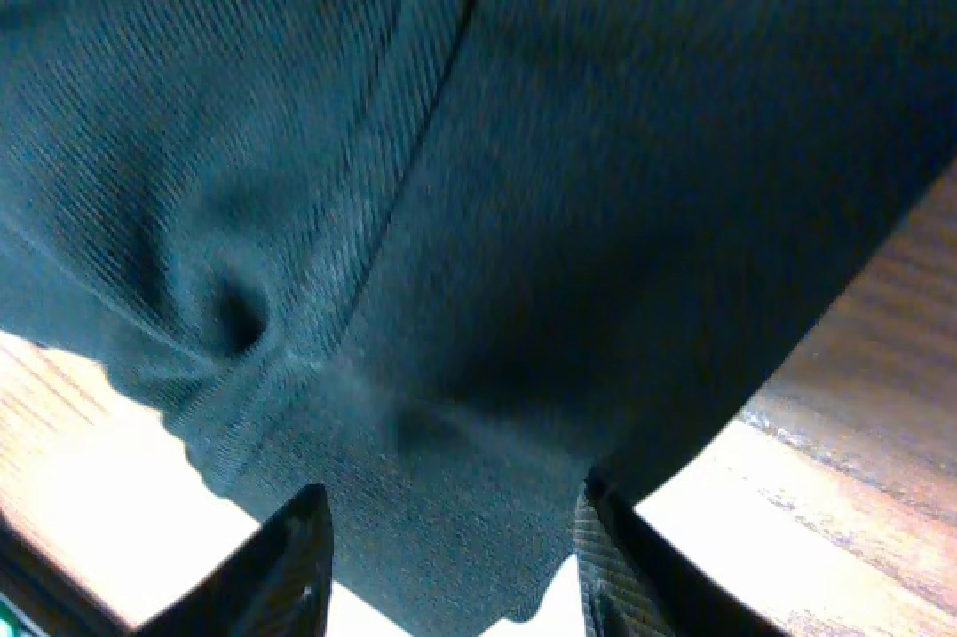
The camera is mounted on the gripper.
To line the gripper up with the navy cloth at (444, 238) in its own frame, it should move 0.1 cm to the left and 3.9 cm up.
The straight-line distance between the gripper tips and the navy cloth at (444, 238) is 5.3 cm.
